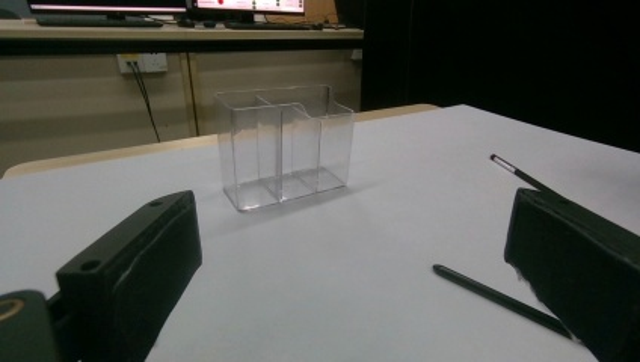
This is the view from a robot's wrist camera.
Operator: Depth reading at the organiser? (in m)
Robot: 0.298
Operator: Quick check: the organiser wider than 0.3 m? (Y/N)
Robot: N
